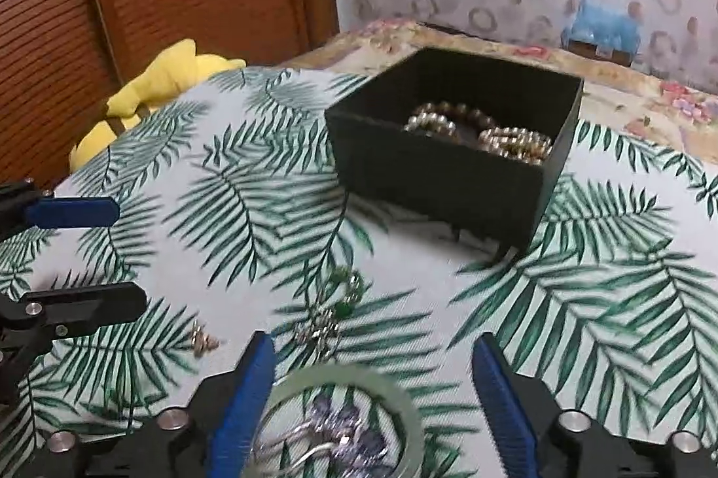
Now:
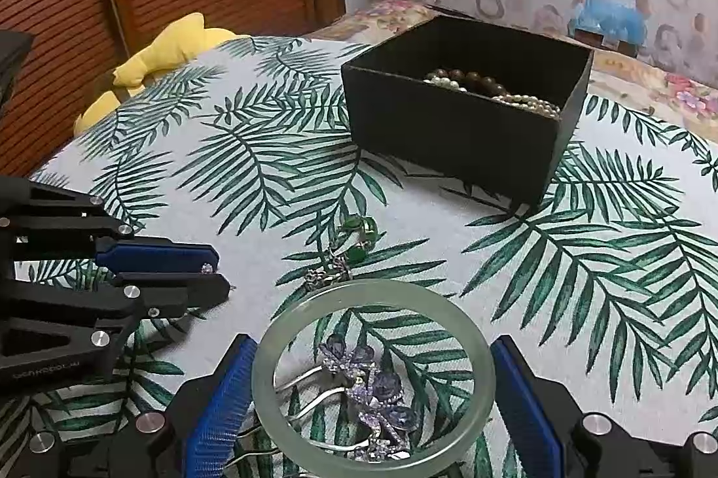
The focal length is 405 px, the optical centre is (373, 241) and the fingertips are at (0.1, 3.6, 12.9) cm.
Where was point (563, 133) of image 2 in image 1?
[550, 176]
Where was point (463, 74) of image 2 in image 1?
[451, 106]
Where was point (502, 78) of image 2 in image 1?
[492, 110]
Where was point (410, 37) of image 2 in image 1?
[397, 74]
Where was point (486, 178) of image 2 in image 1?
[474, 222]
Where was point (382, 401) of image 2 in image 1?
[368, 458]
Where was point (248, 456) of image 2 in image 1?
out of view
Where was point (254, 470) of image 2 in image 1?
out of view
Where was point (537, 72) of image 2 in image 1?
[527, 103]
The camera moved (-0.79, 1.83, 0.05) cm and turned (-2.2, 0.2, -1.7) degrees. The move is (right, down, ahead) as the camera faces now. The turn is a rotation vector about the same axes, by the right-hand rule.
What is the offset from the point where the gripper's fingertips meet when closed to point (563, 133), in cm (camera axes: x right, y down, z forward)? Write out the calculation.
Same point in image 1: (550, 176)
Lens distortion: too large to triangulate
Depth ≈ 19.3 cm
Right of the camera ≈ 10.1 cm
Down from the camera ≈ -5.7 cm
Offset = (right, down, depth) - fingertips = (10.1, -5.7, 19.3) - (0.1, 3.6, 12.9) = (10.0, -9.3, 6.4) cm
Is that point where the fingertips would close? no
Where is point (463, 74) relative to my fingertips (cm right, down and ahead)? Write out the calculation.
Same point in image 1: (451, 106)
Lens distortion: too large to triangulate
Depth ≈ 29.9 cm
Right of the camera ≈ 7.2 cm
Down from the camera ≈ -13.4 cm
Offset = (right, down, depth) - fingertips = (7.2, -13.4, 29.9) - (0.1, 3.6, 12.9) = (7.1, -17.0, 17.0) cm
Is that point where the fingertips would close? no
